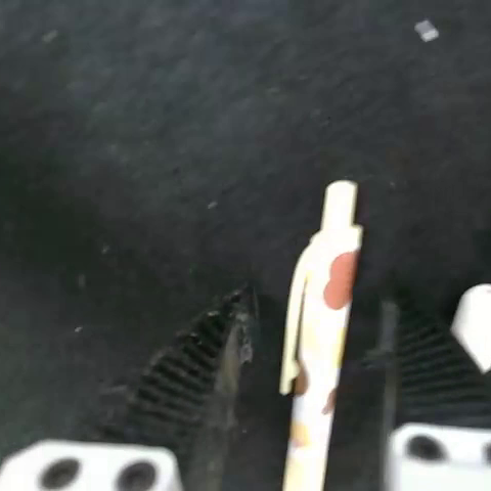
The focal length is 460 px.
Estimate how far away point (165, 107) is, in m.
0.107
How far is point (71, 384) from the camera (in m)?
0.135
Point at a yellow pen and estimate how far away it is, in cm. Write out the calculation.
Location: (322, 278)
Edge pixels: (286, 331), (343, 340)
Apparent span = sqrt((343 - 286)^2 + (340 - 331)^2) = 58 px
Real span ≈ 1.6 cm
Distance = focal length * real span / apparent span = 460 * 1.6 / 58 = 12.7 cm
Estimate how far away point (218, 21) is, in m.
0.100
